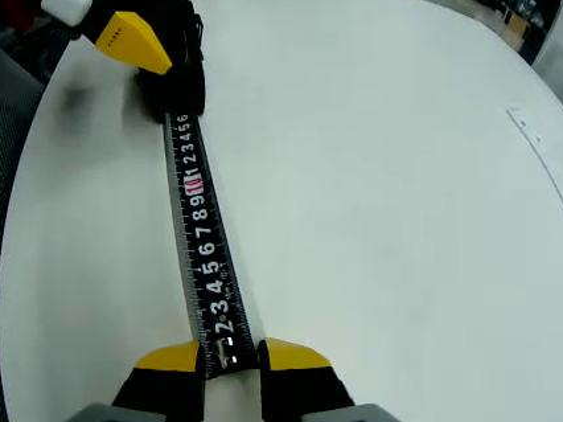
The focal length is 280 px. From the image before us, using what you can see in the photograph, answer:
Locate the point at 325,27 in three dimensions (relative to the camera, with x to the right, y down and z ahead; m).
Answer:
(0.067, -0.235, 0.303)

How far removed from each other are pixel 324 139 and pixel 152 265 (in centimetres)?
14.1

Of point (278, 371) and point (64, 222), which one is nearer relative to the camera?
point (278, 371)

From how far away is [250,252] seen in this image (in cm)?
14.8

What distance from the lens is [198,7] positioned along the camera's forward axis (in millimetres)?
312

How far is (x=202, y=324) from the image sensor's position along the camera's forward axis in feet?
0.364

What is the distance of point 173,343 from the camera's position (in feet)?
0.390

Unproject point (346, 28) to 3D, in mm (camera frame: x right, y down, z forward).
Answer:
(98, -240, 310)

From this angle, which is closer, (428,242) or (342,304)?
(342,304)

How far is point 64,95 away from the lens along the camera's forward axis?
19.9 cm

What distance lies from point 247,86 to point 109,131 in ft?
0.392

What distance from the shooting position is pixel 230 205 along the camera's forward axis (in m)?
0.160

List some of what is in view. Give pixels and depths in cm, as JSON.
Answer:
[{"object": "case", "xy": [179, 53], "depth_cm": 15.3}]

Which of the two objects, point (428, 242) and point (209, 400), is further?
point (428, 242)

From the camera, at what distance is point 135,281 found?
0.131 metres

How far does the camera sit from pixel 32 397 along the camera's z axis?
0.270ft

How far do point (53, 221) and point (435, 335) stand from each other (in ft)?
0.820

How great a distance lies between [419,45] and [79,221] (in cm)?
45.9
